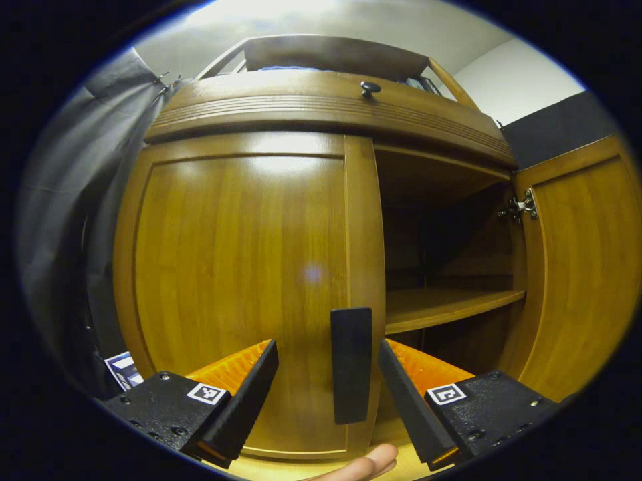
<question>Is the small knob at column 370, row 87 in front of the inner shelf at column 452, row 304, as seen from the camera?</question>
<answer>Yep.</answer>
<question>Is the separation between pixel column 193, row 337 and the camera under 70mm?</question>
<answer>Nope.</answer>
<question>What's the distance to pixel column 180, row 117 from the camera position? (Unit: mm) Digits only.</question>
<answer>163</answer>
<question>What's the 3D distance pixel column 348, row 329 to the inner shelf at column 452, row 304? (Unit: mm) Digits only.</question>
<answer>193</answer>
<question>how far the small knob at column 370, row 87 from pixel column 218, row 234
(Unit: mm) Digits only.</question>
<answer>245</answer>
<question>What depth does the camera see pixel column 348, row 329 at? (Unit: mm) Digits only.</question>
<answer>145</answer>
